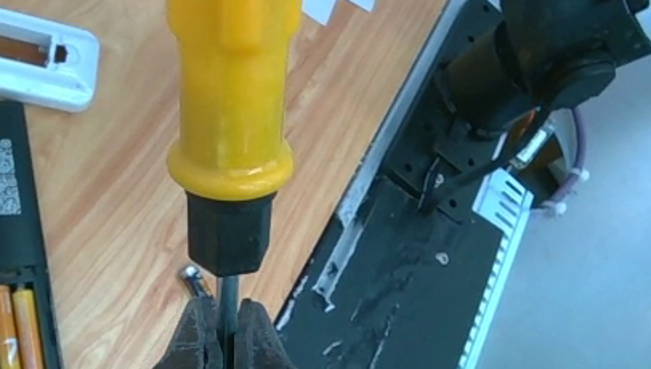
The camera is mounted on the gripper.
The real-world distance between the spot at 377,259 and the spot at 348,24 is approximately 17.5 cm.
The Euclidean distance from the spot at 637,316 to the spot at 579,24 measures 25.2 cm.
A string stretched from the spot at 220,210 to the spot at 642,95 would measure 63.4 cm.
Measured from the camera, the farther of the spot at 377,259 and the spot at 220,210 is the spot at 377,259.
Seen from the camera, the spot at 637,316 lies at a depth of 54.7 cm.
The camera sees the spot at 348,24 at a depth of 51.1 cm.
Between the spot at 642,95 and the spot at 579,24, the greater distance from the camera belongs to the spot at 642,95.
